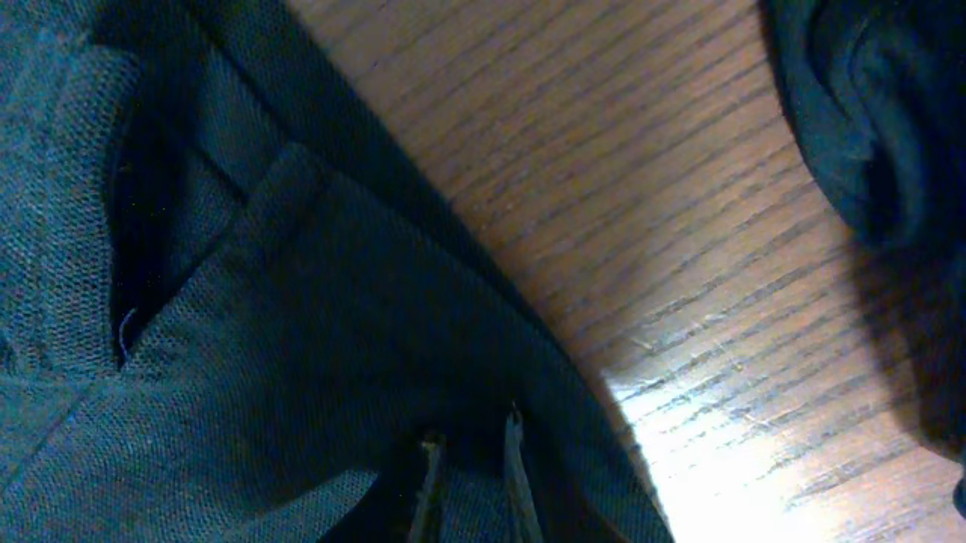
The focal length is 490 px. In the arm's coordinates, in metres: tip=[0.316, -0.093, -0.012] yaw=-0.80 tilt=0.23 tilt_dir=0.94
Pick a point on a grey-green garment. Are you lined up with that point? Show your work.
Grey-green garment: at (263, 315)
Going straight down, the gripper lands at: (477, 443)
Gap right in the picture: about -0.041 m
Gap up in the picture: about 0.026 m
Picture right, in the arm's axes = (cos(yaw), sin(yaw)) = (cos(-0.80), sin(-0.80)) = (0.697, -0.717)
Picture up, in the arm's axes = (-sin(yaw), cos(yaw)) = (0.717, 0.697)
Move = gap right * picture right + gap up * picture up = -0.041 * (0.697, -0.717) + 0.026 * (0.717, 0.697) = (-0.010, 0.048) m
New position = tip + move = (0.316, -0.093) + (-0.010, 0.048) = (0.306, -0.045) m
Length of the move = sqrt((-0.010)^2 + 0.048^2) = 0.049 m
Lined up (within 0.02 m)? 0.049 >= 0.02, so no
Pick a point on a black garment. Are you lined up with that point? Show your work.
Black garment: at (870, 65)
Going straight down, the gripper lands at: (477, 443)
Gap right in the picture: about 0.053 m
Gap up in the picture: about 0.067 m
Picture right, in the arm's axes = (cos(yaw), sin(yaw)) = (cos(-0.80), sin(-0.80)) = (0.697, -0.717)
Picture up, in the arm's axes = (-sin(yaw), cos(yaw)) = (0.717, 0.697)
Move = gap right * picture right + gap up * picture up = 0.053 * (0.697, -0.717) + 0.067 * (0.717, 0.697) = (0.085, 0.009) m
New position = tip + move = (0.316, -0.093) + (0.085, 0.009) = (0.401, -0.084) m
Length of the move = sqrt(0.085^2 + 0.009^2) = 0.085 m
Lined up (within 0.02 m)? 0.085 >= 0.02, so no
